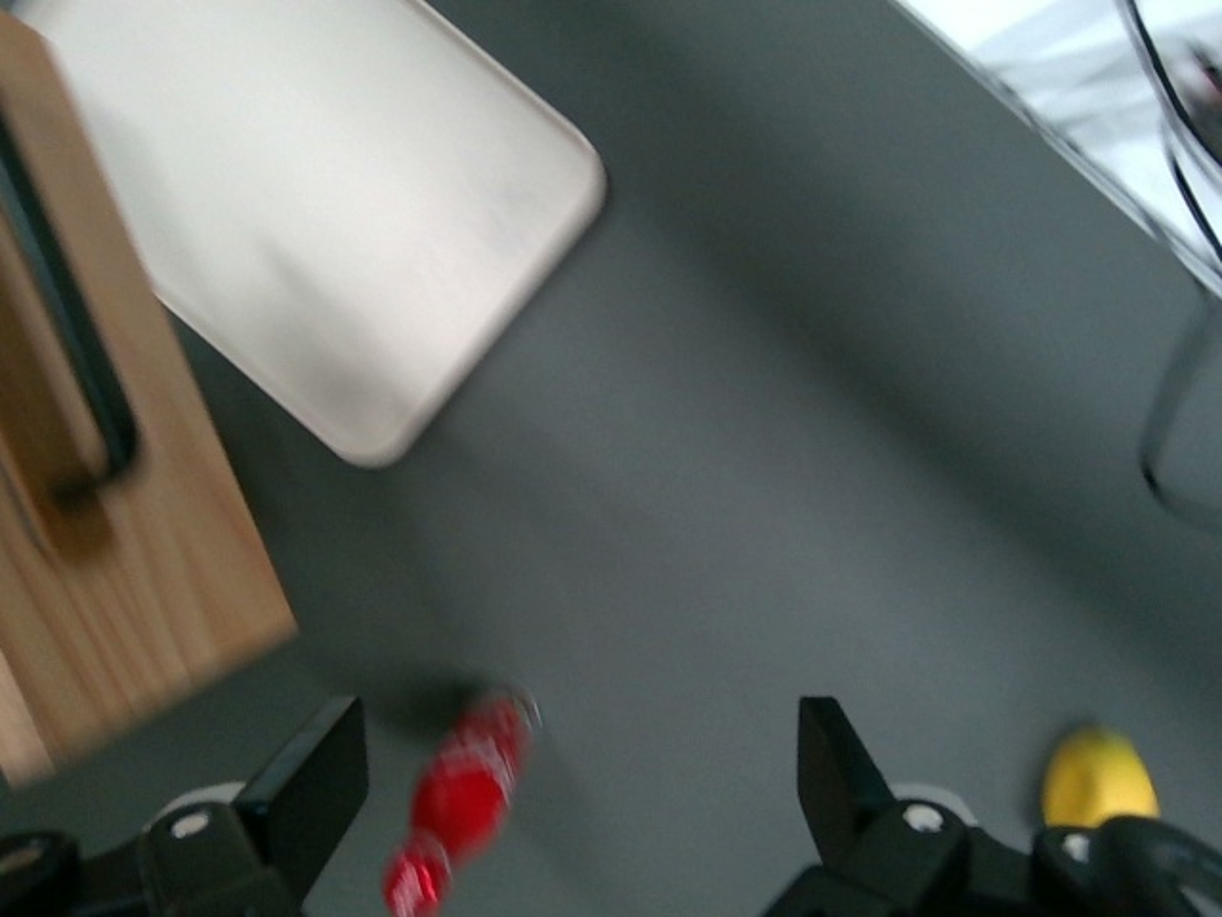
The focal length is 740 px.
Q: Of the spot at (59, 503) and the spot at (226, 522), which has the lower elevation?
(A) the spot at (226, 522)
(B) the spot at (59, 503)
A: (A)
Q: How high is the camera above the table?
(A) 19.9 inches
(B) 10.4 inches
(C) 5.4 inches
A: (A)
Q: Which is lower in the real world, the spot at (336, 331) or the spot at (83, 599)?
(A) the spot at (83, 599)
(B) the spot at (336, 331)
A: (B)
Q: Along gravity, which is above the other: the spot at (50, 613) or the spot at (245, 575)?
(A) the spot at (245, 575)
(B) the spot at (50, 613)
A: (B)
